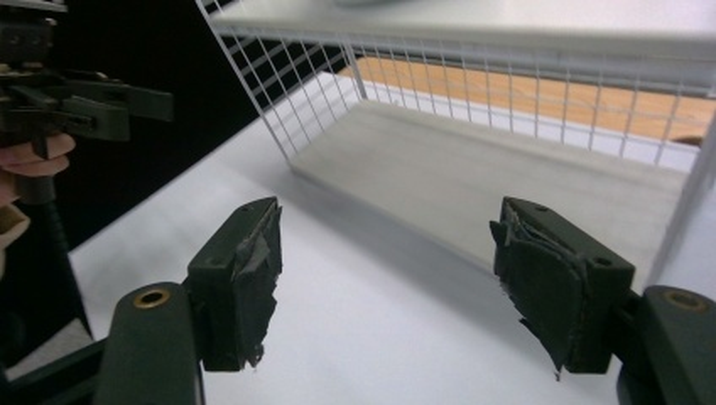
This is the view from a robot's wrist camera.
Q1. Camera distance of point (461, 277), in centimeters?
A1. 30.7 cm

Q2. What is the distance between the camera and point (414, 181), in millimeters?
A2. 382 mm

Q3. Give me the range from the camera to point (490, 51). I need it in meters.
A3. 0.170 m

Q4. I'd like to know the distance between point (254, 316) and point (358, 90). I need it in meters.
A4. 0.494 m

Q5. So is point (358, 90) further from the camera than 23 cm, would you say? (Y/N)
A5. Y

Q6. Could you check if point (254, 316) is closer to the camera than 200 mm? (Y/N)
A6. Y

